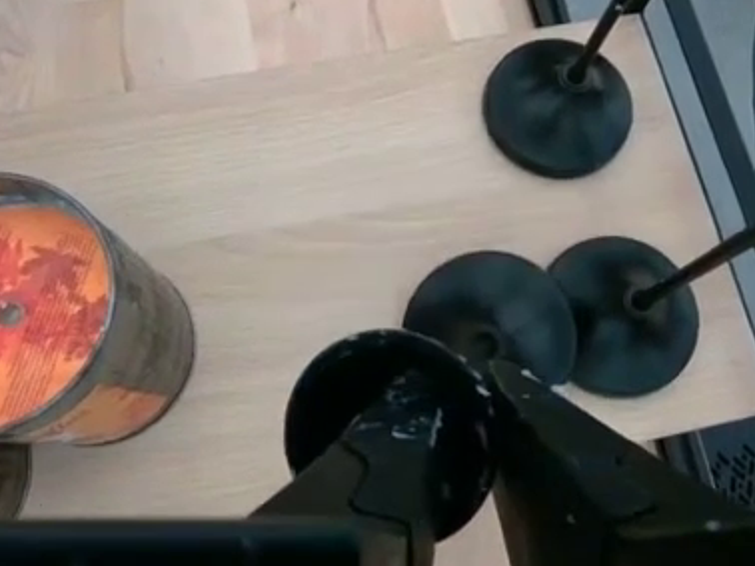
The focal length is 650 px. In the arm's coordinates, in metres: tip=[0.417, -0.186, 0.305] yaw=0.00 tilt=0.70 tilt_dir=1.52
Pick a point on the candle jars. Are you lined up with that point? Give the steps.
Candle jars: pixel (8, 315)
Spot straight below the gripper: (402, 456)
Offset right in the picture ≈ -0.122 m
Offset up in the picture ≈ 0.033 m
Picture right, in the arm's axes = (cos(yaw), sin(yaw)) = (cos(0.00), sin(0.00)) = (1.000, 0.000)
Picture up, in the arm's axes = (-sin(yaw), cos(yaw)) = (0.000, 1.000)
Move = offset right · picture right + offset up · picture up = -0.122 · (1.000, 0.000) + 0.033 · (0.000, 1.000) = (-0.122, 0.033) m
Target = tip + move = (0.417, -0.186) + (-0.122, 0.033) = (0.295, -0.153) m
Length of the move = √((-0.122)² + 0.033²) = 0.126 m
Lined up (within 0.02 m)? 0.126 ≥ 0.02, so no
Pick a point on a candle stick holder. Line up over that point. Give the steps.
Candle stick holder: pixel (376, 419)
Spot straight below the gripper: (402, 456)
Offset right in the picture ≈ -0.014 m
Offset up in the picture ≈ -0.009 m, after correcting for the viewing angle (in raw pixels, the point is above the landing spot)
Picture right, in the arm's axes = (cos(yaw), sin(yaw)) = (cos(0.00), sin(0.00)) = (1.000, 0.000)
Picture up, in the arm's axes = (-sin(yaw), cos(yaw)) = (0.000, 1.000)
Move = offset right · picture right + offset up · picture up = -0.014 · (1.000, 0.000) + (-0.009) · (0.000, 1.000) = (-0.014, -0.009) m
Target = tip + move = (0.417, -0.186) + (-0.014, -0.009) = (0.403, -0.195) m
Length of the move = √((-0.014)² + (-0.009)²) = 0.017 m
Lined up already (within 0.02 m)? 0.017 < 0.02, so yes
